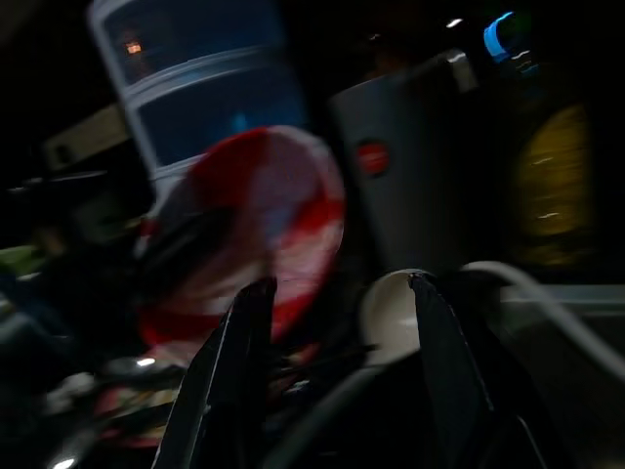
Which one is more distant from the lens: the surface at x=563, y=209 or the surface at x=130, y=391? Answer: surface at x=563, y=209
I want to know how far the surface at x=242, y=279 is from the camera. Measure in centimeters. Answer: 25.1
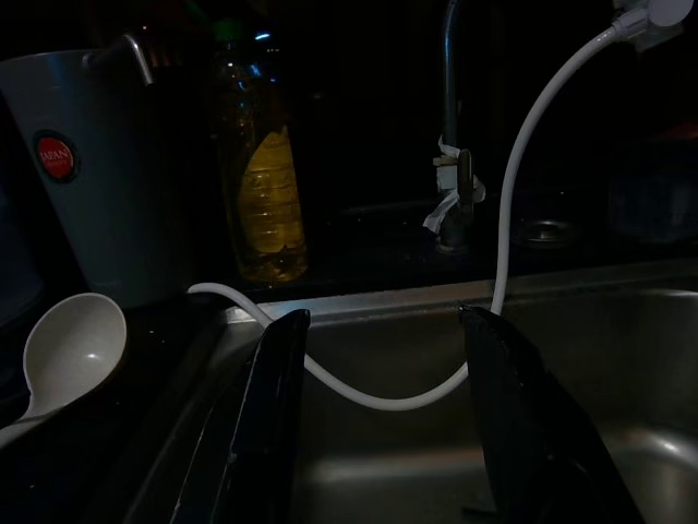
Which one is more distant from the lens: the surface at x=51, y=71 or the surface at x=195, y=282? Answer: surface at x=195, y=282
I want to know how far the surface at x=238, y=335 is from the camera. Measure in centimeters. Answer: 42.7
